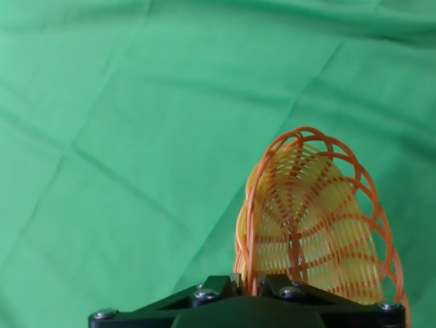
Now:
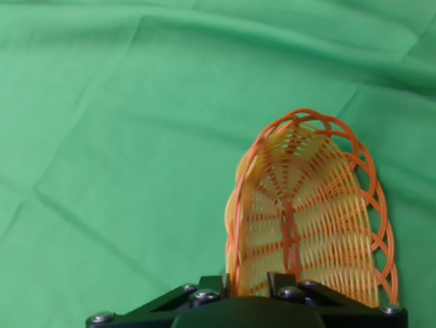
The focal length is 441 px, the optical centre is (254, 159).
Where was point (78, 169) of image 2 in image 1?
[107, 126]
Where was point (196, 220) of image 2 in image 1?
[205, 165]
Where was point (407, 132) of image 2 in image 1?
[386, 77]
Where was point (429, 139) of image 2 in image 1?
[406, 82]
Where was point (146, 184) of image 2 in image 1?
[163, 136]
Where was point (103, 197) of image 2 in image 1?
[128, 150]
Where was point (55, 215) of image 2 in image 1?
[90, 167]
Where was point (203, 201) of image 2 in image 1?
[211, 149]
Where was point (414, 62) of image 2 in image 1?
[391, 13]
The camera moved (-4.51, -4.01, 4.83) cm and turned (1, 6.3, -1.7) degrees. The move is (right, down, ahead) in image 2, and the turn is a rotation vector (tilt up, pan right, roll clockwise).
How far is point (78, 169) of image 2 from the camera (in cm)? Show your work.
Match in image 1: (107, 126)
Lens distortion: small
With the camera's turn undone = (107, 126) rotated by (-1, -6.3, 1.7) degrees = (52, 127)
Parallax in y = 127 − 169 = -42 px
Pixels from centre = 127 − 159 = -32 px
Depth = (focal length × move down − pixels from centre × move ahead) / parallax = (441 × (-4.01) − (-32) × 4.83) / (-42) = (-1768.41 − (-154.56)) / (-42) = -1613.85 / (-42) = 38.4 cm
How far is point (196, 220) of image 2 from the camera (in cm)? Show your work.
Match in image 1: (205, 165)
Lens distortion: small
With the camera's turn undone = (205, 165) rotated by (-1, -6.3, 1.7) degrees = (155, 171)
Parallax in y = 171 − 220 = -49 px
Pixels from centre = 171 − 159 = 12 px
Depth = (focal length × move down − pixels from centre × move ahead) / parallax = (441 × (-4.01) − 12 × 4.83) / (-49) = (-1768.41 − 57.96) / (-49) = -1826.37 / (-49) = 37.3 cm
